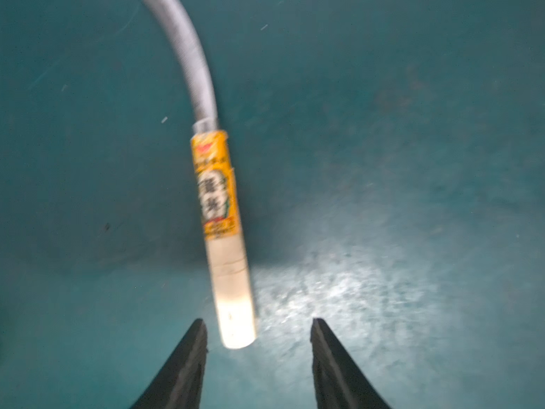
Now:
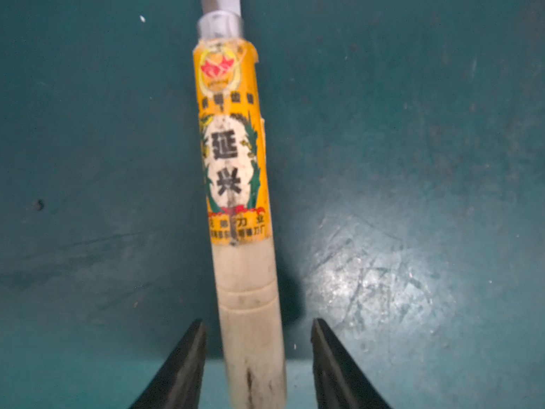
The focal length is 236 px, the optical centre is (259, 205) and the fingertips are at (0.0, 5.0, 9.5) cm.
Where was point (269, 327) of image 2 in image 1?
[241, 285]
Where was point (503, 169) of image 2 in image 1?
[381, 186]
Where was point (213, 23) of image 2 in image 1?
[201, 125]
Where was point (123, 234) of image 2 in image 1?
[154, 241]
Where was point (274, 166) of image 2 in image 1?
[242, 194]
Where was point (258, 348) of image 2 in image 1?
[234, 298]
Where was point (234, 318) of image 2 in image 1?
[220, 281]
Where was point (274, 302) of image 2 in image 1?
[244, 271]
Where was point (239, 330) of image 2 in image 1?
[223, 288]
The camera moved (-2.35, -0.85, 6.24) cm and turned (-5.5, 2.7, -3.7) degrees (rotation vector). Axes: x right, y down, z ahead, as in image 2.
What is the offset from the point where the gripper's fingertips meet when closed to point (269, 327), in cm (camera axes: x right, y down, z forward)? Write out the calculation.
In image 1: (241, 285)
Lens distortion: small
With the camera's turn undone = (241, 285) rotated by (5.5, -2.7, 3.7) degrees = (226, 259)
Disparity in y = 259 - 327 = -68 px
Pixels from centre = 259 - 205 = 54 px
Depth = (focal length * move down - pixels from centre * move ahead) / disparity = (236 * (-0.85) - 54 * 6.24) / (-68) = (-200.6 - 336.96) / (-68) = -537.56 / (-68) = 7.9 cm
Right of the camera ≈ 0.4 cm
Down from the camera ≈ 3.8 cm
Offset = (right, down, depth) - fingertips = (0.4, 3.8, 7.9) - (0.0, 5.0, 9.5) = (0.4, -1.2, -1.6) cm
Is that point where the fingertips would close? maybe
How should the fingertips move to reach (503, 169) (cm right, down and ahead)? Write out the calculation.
In image 1: (381, 186)
Lens distortion: small
With the camera's turn undone = (381, 186) rotated by (5.5, -2.7, 3.7) degrees = (370, 171)
Disparity in x = 370 - 503 = -133 px
Pixels from centre = 370 - 259 = 111 px
Depth = (focal length * move right - pixels from centre * move ahead) / disparity = (236 * (-2.35) - 111 * 6.24) / (-133) = (-554.6 - 692.64) / (-133) = -1247.24 / (-133) = 9.4 cm
Right of the camera ≈ 9.8 cm
Down from the camera ≈ -1.3 cm
Offset = (right, down, depth) - fingertips = (9.8, -1.3, 9.4) - (0.0, 5.0, 9.5) = (9.8, -6.3, -0.1) cm
Is that point where the fingertips would close? no
